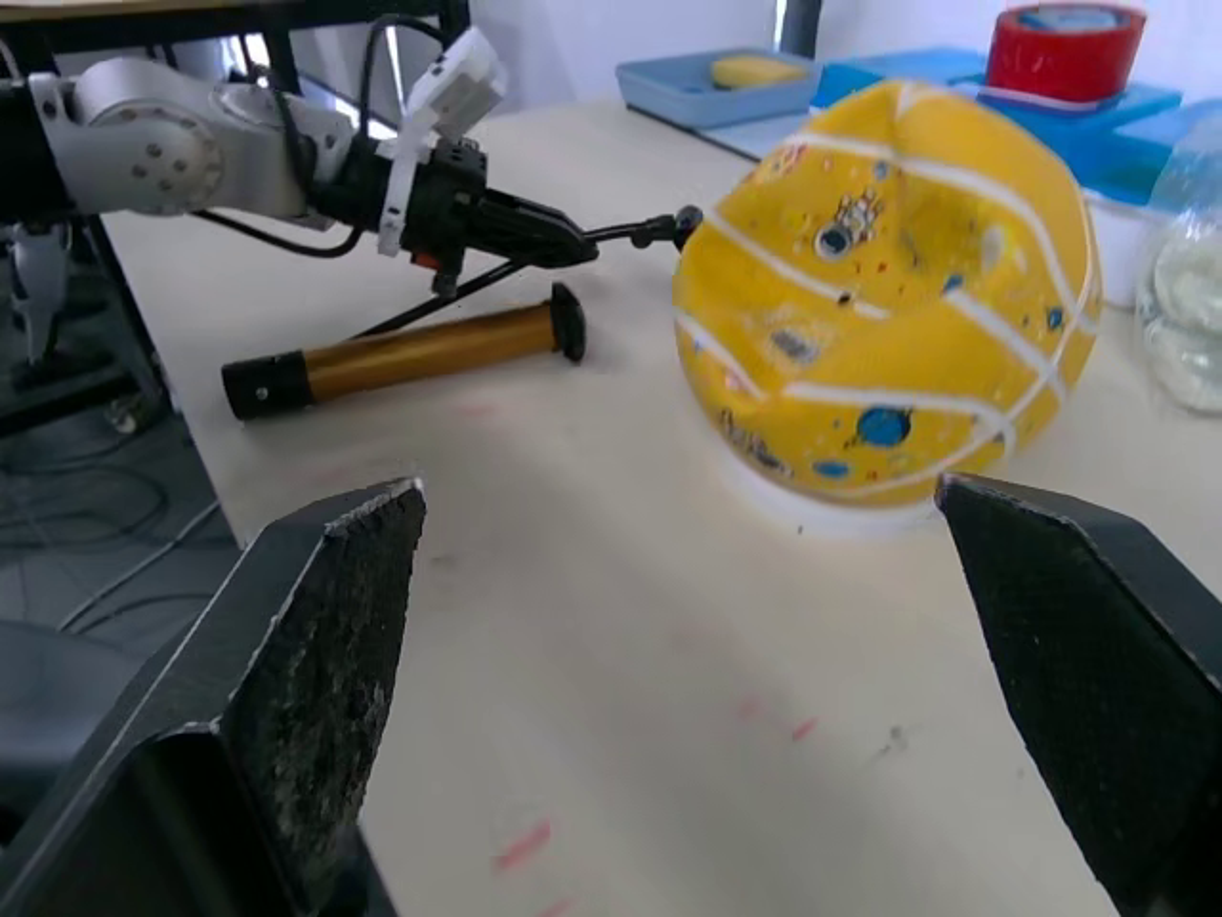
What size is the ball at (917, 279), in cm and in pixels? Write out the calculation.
True size ≈ 15.8 cm
Edge pixels: (715, 427), (1068, 170)
Size in pixels = √((1068 − 715)² + (427 − 170)²) = 437 px
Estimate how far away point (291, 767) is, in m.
0.063
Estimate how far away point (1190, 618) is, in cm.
6.3
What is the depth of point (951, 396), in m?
0.257
